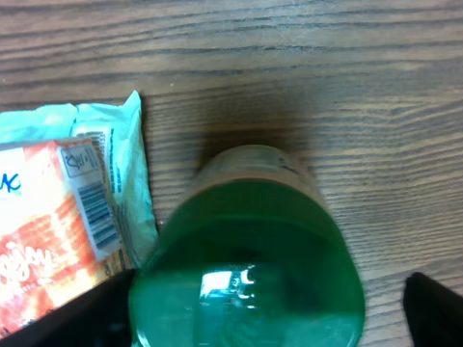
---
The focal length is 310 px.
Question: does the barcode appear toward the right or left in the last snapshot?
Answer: left

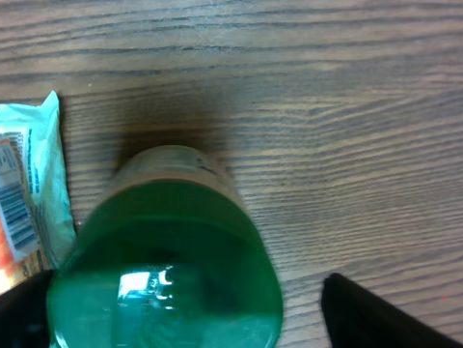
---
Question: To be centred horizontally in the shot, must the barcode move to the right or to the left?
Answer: right

